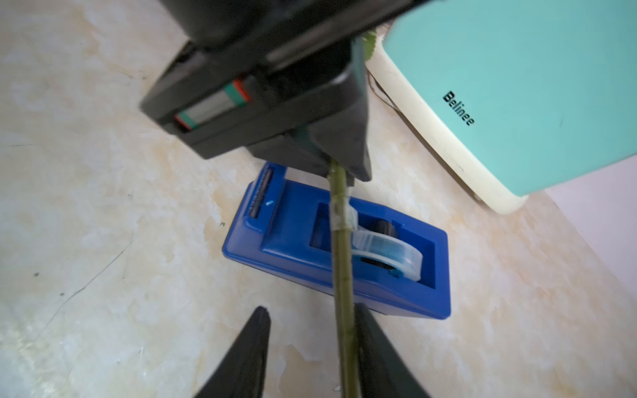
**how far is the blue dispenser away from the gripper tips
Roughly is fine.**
49 mm

